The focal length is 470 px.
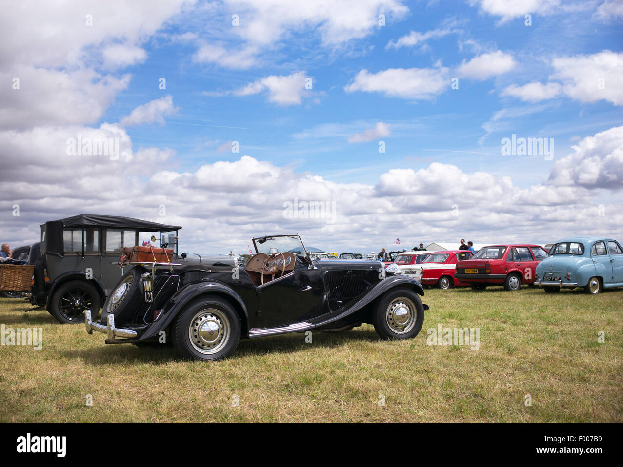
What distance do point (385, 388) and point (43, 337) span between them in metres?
5.82

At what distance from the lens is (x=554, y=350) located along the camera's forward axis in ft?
19.5

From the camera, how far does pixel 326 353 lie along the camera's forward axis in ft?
19.6

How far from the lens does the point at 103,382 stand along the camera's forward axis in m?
4.73

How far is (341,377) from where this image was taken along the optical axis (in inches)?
188

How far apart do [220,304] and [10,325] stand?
5.78 meters

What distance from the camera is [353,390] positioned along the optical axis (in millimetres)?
4353

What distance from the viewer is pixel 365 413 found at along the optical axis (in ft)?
12.4

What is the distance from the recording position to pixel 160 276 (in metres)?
5.73

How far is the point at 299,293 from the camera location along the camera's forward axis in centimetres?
632

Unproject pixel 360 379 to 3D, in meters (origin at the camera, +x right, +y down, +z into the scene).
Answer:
(0.49, 1.45, 4.67)

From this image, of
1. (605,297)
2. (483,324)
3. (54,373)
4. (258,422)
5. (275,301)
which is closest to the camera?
(258,422)

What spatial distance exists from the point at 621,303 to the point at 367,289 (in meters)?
7.48

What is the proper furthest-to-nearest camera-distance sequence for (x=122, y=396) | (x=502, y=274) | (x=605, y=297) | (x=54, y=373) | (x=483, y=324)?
1. (x=502, y=274)
2. (x=605, y=297)
3. (x=483, y=324)
4. (x=54, y=373)
5. (x=122, y=396)

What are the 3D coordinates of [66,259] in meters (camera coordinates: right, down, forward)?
(-5.09, 0.53, 9.72)

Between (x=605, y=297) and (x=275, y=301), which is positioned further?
(x=605, y=297)

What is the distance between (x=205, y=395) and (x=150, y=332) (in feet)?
4.22

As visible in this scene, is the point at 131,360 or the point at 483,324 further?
the point at 483,324

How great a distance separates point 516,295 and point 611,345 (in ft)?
25.5

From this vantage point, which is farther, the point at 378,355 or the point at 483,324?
the point at 483,324

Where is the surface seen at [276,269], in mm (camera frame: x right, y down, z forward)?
(-493, 510, 6588)

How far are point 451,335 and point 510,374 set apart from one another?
2.12 m

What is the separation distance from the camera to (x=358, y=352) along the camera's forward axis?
592 cm
